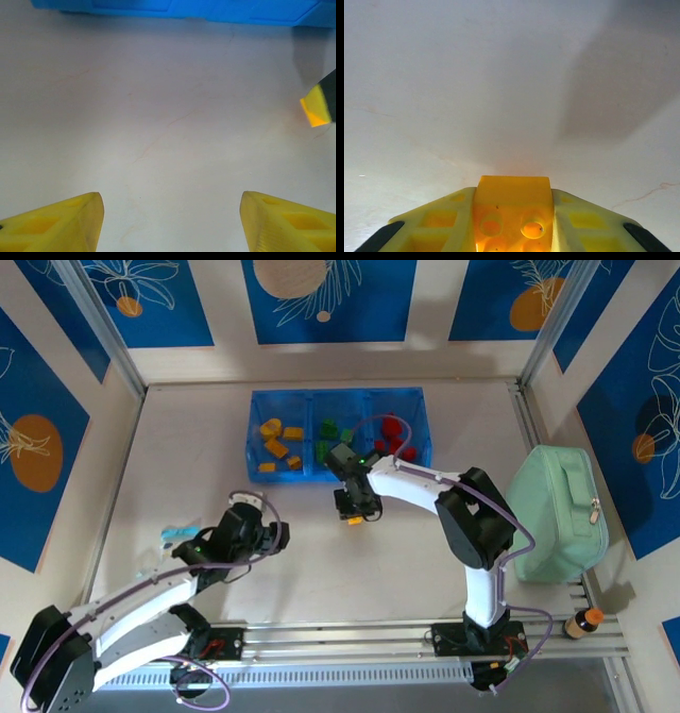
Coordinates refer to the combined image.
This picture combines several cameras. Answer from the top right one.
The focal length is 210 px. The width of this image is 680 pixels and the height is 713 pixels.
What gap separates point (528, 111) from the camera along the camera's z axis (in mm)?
102

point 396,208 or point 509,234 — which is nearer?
point 509,234

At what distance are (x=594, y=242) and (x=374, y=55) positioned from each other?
12.1 cm

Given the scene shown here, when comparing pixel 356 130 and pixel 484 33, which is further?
pixel 356 130

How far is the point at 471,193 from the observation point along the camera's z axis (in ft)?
0.279

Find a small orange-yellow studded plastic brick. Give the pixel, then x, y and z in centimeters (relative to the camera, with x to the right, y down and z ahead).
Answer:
(513,223), at (0.1, 3.6, 7.7)

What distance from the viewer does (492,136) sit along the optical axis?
0.354 feet

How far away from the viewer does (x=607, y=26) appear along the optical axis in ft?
0.289

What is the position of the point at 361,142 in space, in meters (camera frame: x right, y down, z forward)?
(-0.084, 0.009, 0.115)

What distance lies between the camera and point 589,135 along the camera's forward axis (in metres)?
0.104

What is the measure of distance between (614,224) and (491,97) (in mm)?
72

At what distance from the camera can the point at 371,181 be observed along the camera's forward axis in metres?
0.123

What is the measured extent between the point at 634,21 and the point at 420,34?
0.312 feet

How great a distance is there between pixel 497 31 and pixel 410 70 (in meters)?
0.047

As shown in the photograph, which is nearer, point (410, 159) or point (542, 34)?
point (542, 34)

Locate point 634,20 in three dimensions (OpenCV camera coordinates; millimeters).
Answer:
(52, -45, 87)

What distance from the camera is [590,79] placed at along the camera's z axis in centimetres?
9.5

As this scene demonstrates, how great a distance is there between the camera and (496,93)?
0.101 m
